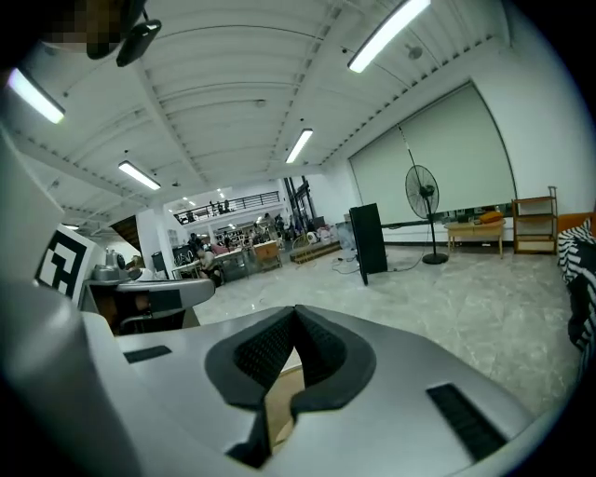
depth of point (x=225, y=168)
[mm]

Around 2995 mm.

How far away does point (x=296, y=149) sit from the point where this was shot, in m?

About 2.542 m from the camera.

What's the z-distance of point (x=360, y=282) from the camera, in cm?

I'd estimate 180.1 cm.

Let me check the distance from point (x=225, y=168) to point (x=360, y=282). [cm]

I get 365.2 cm.

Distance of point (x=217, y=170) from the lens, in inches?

About 114.6 in.

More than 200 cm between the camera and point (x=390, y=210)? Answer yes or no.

yes

